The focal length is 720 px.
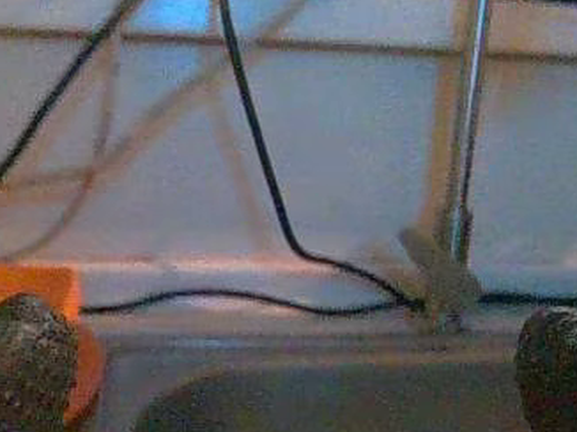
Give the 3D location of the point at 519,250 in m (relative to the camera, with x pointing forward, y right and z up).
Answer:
(0.584, 0.183, -0.029)

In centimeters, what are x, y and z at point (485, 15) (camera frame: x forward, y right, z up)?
(48.2, 12.6, 12.9)

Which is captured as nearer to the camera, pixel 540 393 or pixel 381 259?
pixel 540 393

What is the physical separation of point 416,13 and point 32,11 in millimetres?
254

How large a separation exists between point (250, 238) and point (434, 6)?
0.20 metres

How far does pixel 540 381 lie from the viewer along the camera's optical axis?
0.322 feet

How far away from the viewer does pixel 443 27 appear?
0.51 m

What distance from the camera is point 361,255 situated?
1.823 ft

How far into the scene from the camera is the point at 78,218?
505mm

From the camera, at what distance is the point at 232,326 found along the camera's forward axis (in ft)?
1.65

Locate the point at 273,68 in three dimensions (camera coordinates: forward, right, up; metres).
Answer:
(0.506, -0.012, 0.102)

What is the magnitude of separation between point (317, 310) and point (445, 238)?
10.7cm

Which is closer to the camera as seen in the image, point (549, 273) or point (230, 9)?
point (230, 9)

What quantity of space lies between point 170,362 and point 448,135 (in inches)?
10.45

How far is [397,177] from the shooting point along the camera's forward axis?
1.795 ft

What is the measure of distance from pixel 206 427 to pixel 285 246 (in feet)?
0.54

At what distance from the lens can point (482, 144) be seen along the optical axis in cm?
55.7

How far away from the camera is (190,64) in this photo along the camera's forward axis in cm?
49.2

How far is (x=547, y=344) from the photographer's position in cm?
9.6

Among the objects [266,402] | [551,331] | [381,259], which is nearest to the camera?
[551,331]

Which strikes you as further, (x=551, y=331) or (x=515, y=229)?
(x=515, y=229)

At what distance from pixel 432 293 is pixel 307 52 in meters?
0.19

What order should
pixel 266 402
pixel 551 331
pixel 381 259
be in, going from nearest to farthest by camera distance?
pixel 551 331
pixel 266 402
pixel 381 259
